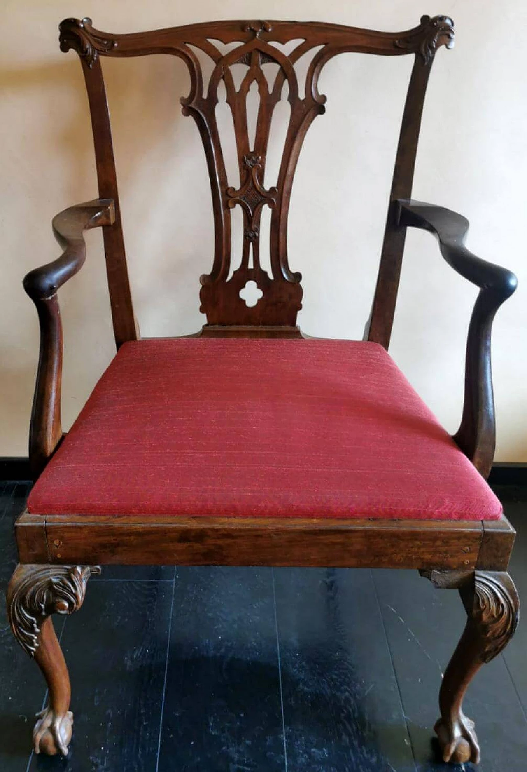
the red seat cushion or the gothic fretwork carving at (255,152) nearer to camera The red seat cushion
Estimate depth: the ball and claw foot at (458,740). 1.34 meters
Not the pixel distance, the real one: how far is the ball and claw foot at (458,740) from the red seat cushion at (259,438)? 0.55 meters
